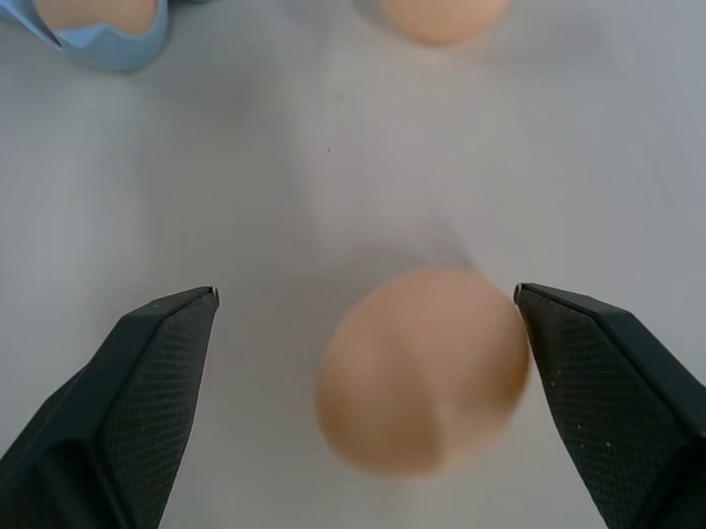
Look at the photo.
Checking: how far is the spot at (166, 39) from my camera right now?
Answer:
17.0 cm.
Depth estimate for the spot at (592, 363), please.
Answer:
7.3 cm.
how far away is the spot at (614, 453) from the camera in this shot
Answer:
6.7 cm.
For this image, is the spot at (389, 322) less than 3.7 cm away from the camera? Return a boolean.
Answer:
False
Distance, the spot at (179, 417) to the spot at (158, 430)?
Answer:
0.9 cm.
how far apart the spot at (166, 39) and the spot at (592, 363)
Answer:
18.3 cm.
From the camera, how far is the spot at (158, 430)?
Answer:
7.0 cm.
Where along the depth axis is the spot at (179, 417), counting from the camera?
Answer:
7.9 cm.
